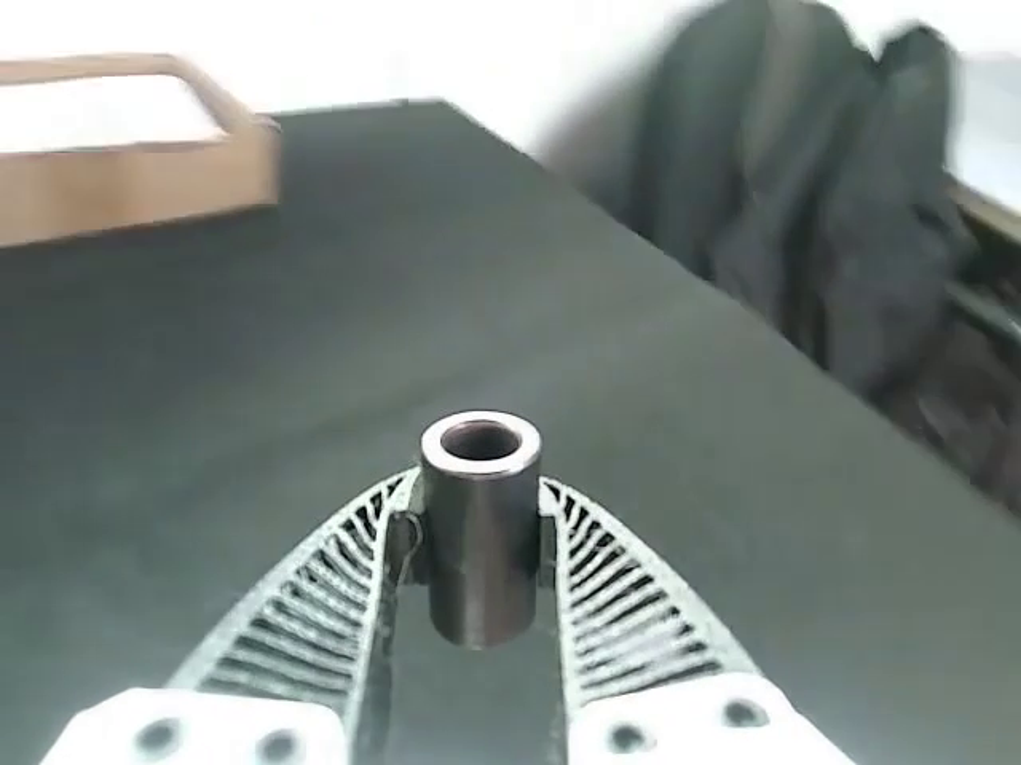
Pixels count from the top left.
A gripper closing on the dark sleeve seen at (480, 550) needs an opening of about 20 mm.
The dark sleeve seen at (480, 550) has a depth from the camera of 117 mm.
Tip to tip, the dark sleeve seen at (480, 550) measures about 42 mm.
